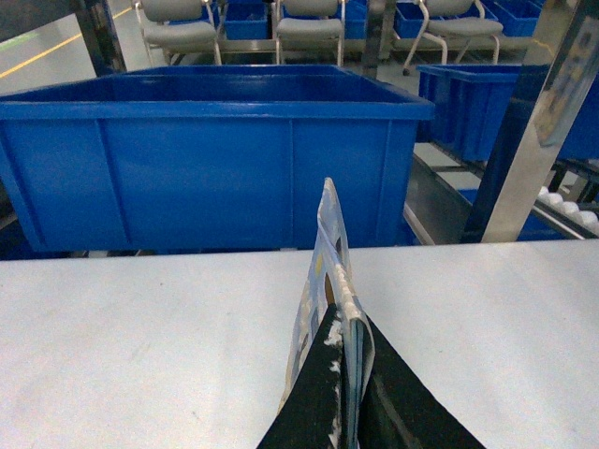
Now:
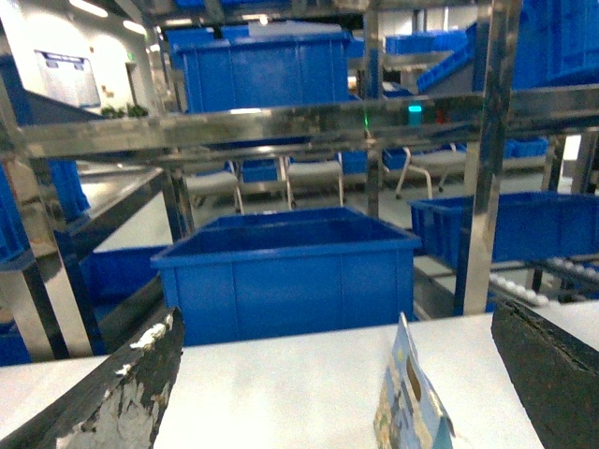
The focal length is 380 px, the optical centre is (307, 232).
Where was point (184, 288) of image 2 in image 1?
[25, 157]
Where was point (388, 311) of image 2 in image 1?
[364, 220]
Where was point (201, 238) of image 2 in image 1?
[107, 85]
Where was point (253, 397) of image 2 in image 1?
[92, 362]
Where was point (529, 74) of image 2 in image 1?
out of view
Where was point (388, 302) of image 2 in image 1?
[366, 204]
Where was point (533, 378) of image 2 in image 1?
on the gripper
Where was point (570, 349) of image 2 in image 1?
on the gripper
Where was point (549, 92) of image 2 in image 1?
out of view
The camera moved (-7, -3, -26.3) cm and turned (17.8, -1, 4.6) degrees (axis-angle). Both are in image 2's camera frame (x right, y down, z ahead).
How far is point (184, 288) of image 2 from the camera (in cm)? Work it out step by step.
Same point in image 1: (25, 157)
Lens distortion: small
Without the rotation = (25, 157) rotated by (-17.8, 1, -4.6) degrees = (36, 299)
Shift in x = 36 − 184 = -148 px
Pixels from centre = 36 − 307 = -271 px
Depth = (focal length × move right − pixels from centre × move ahead) ÷ shift = (380 × (-7) − (-271) × (-26.3)) ÷ (-148) = (-2660 − 7127.3) ÷ (-148) = -9787.3 ÷ (-148) = 66.1 cm
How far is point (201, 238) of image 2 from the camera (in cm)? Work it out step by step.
Same point in image 1: (107, 85)
Lens distortion: small
Without the rotation = (107, 85) rotated by (-17.8, 1, -4.6) degrees = (121, 225)
Shift in x = 121 − 201 = -80 px
Pixels from centre = 121 − 307 = -186 px
Depth = (focal length × move right − pixels from centre × move ahead) ÷ shift = (380 × (-7) − (-186) × (-26.3)) ÷ (-80) = (-2660 − 4891.8) ÷ (-80) = -7551.8 ÷ (-80) = 94.4 cm
